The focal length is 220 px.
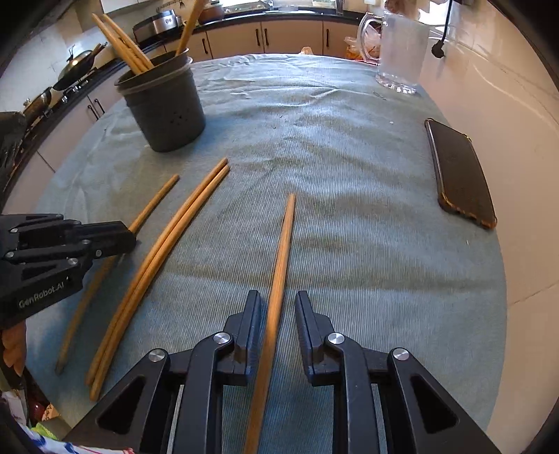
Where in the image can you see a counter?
(237, 17)

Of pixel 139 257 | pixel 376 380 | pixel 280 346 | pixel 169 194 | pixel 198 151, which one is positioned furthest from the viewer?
pixel 198 151

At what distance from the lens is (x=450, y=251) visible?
132 mm

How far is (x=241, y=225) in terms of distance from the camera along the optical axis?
0.507 ft

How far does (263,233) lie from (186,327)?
8.3 cm

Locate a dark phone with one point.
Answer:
(461, 175)

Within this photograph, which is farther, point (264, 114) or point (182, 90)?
point (264, 114)

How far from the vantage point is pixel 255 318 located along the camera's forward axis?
94mm

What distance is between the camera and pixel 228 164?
0.606ft

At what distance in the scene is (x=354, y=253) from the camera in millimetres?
139

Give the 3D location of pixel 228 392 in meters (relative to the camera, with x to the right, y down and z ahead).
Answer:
(-0.029, 0.091, 0.104)

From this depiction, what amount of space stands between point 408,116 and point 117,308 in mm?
390

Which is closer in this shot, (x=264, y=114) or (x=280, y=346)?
(x=280, y=346)

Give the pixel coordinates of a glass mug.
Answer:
[402, 52]

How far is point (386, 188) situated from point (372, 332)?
0.117m

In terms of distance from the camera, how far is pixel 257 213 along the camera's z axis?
0.519 ft

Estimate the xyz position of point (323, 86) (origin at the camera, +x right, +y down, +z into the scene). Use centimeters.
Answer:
(7.0, -22.7, 25.0)

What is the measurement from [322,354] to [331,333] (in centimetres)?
1.2

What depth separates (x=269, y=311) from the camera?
0.400 ft

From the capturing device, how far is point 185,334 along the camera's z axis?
0.121m
